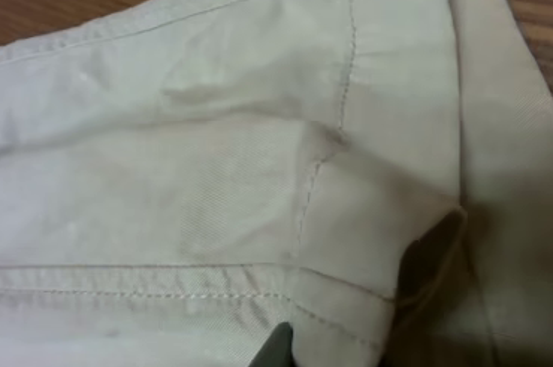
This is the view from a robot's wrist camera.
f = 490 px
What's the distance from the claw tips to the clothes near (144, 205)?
7.9 cm.
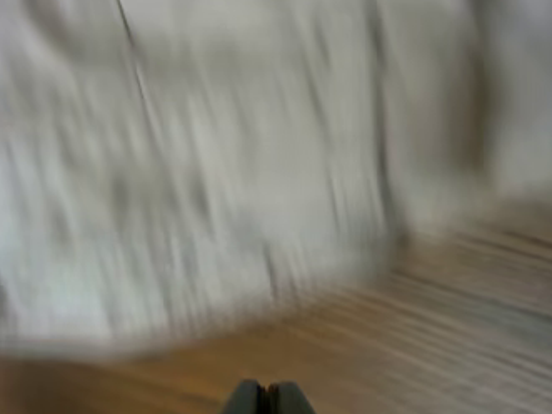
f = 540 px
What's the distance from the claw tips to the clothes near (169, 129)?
16.7 cm.
